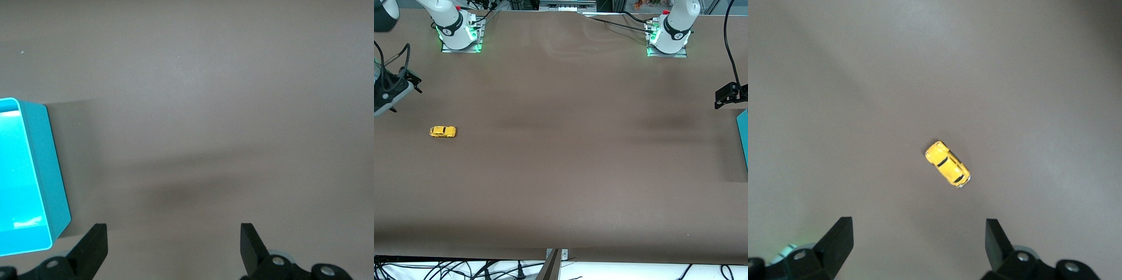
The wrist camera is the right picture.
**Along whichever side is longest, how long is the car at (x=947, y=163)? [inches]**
4.3 in

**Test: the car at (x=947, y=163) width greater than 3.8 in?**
no

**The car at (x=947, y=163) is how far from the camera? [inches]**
18.1 in

